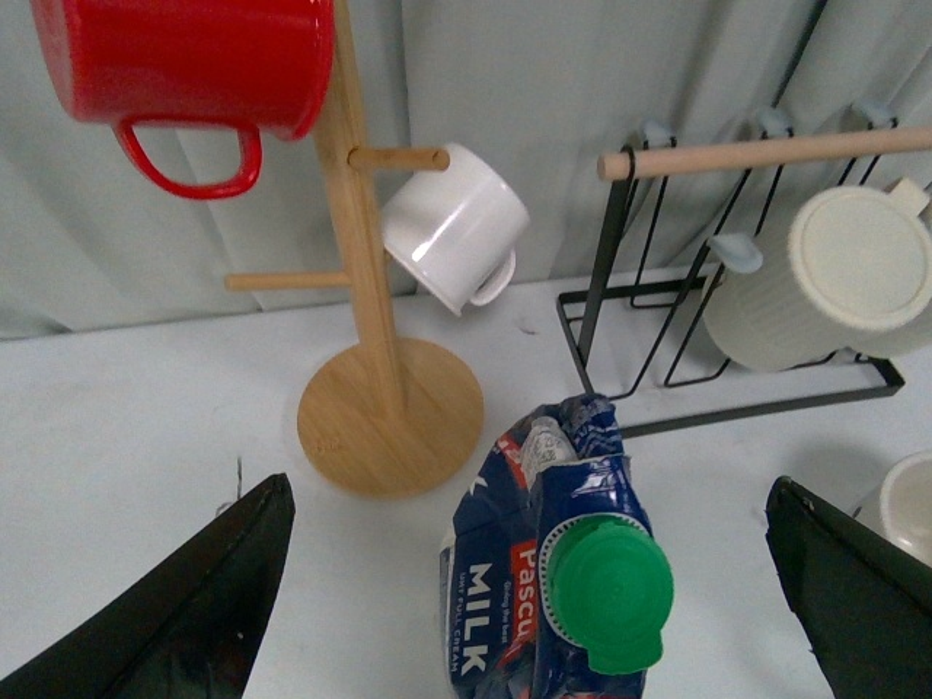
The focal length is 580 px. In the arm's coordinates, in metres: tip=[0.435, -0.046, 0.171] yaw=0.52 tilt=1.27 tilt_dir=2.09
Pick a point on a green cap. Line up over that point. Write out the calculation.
Green cap: pixel (607, 594)
Where the gripper would land: (486, 667)
Gap right in the picture ≈ 0.024 m
Gap up in the picture ≈ -0.002 m
Picture right, in the arm's axes = (cos(yaw), sin(yaw)) = (cos(0.52), sin(0.52)) = (0.868, 0.497)
Picture up, in the arm's axes = (-sin(yaw), cos(yaw)) = (-0.497, 0.868)
Move = gap right · picture right + gap up · picture up = 0.024 · (0.868, 0.497) + (-0.002) · (-0.497, 0.868) = (0.022, 0.010) m
New position = tip + move = (0.435, -0.046) + (0.022, 0.010) = (0.457, -0.036) m
Distance to move = √(0.022² + 0.010²) = 0.024 m
Lined up already (within 0.02 m)? 0.024 ≥ 0.02, so no
